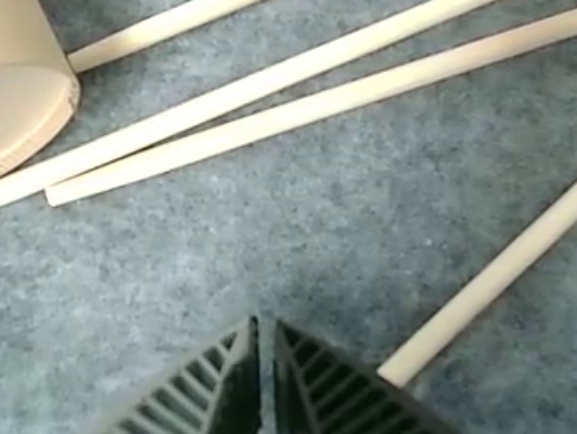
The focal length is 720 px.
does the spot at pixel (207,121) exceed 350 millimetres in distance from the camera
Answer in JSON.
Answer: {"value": false}
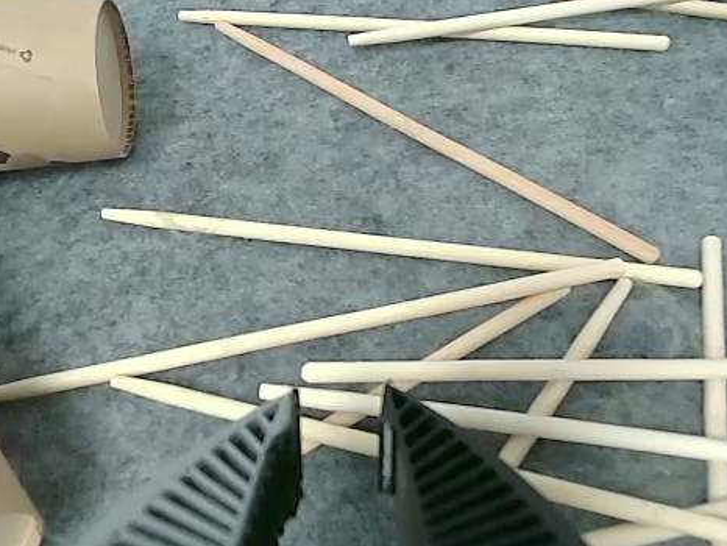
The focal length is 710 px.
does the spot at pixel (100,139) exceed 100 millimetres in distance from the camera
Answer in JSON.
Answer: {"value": true}
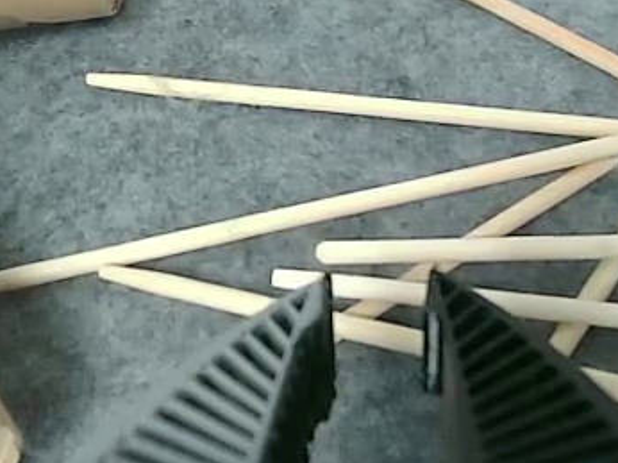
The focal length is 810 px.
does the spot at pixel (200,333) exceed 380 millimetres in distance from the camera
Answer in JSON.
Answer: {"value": false}
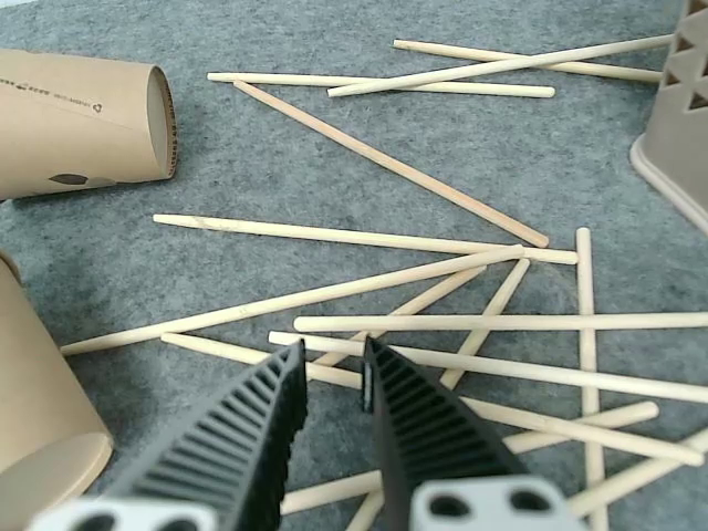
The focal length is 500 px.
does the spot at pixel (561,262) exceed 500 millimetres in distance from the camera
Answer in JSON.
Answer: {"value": false}
